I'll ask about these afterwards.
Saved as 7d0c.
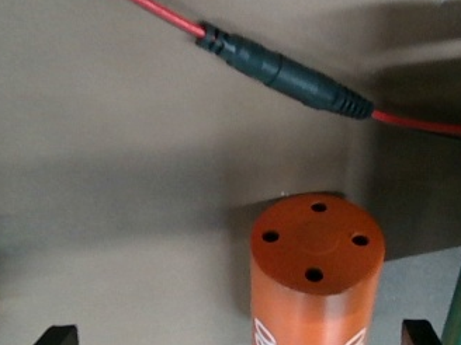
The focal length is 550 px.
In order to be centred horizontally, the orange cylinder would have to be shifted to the left.
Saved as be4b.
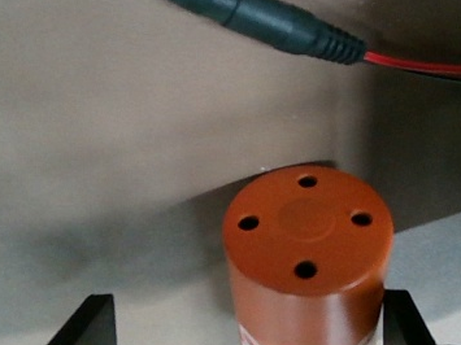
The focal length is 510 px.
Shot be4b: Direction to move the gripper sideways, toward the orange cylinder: right.
